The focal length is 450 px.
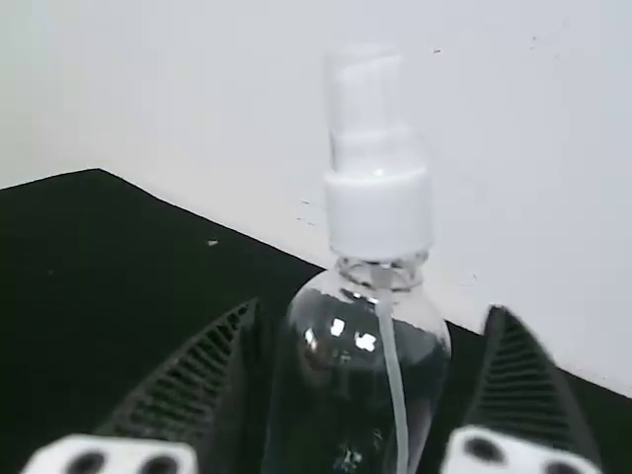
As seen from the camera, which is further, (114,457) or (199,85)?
(199,85)

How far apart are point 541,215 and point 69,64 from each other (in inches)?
16.78

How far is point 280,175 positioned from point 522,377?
257 mm

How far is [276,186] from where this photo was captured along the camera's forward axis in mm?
334

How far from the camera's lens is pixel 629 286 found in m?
0.240

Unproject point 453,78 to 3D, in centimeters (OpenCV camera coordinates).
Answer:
(8.3, -8.9, 26.1)

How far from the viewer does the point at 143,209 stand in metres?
0.353

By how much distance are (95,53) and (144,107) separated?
0.074 meters

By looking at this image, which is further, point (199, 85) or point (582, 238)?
point (199, 85)

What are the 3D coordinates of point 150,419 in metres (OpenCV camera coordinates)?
(-0.030, 0.035, 0.085)

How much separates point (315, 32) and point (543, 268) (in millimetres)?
200

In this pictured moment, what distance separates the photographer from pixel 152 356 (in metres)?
0.215

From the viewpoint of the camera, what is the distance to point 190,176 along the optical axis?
37.8 centimetres

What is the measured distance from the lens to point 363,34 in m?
0.277

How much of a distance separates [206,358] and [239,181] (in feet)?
0.862

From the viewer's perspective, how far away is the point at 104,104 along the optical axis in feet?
1.368

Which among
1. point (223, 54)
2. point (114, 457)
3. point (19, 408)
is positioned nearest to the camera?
point (114, 457)

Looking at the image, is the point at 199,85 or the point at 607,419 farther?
the point at 199,85

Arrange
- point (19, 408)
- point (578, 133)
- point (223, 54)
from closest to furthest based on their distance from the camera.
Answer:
1. point (19, 408)
2. point (578, 133)
3. point (223, 54)

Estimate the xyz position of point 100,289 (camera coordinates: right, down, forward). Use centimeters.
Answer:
(-12.1, 3.3, 25.9)

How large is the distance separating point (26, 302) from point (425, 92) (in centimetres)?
25.4

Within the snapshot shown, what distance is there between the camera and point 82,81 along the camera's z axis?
425mm

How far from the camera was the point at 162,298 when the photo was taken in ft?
0.845
